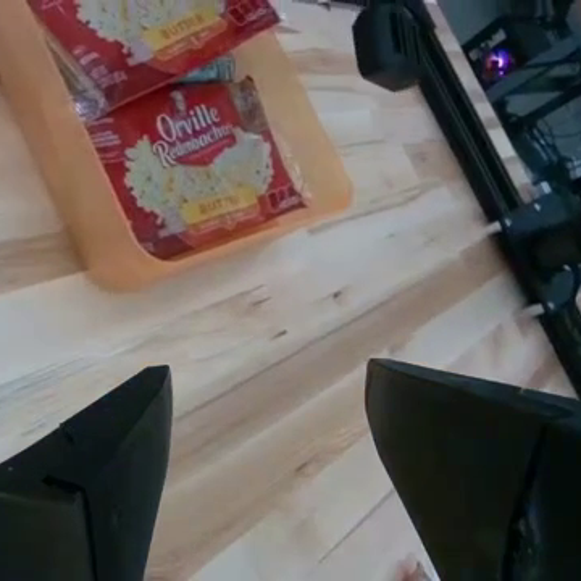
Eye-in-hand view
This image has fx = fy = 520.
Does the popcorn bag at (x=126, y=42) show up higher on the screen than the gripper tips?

Yes.

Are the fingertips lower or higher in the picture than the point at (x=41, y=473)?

Higher.

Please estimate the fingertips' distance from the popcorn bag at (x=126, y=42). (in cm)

27.2 centimetres.

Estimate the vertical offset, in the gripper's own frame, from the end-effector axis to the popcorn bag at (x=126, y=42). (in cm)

Up by 9.2 centimetres.

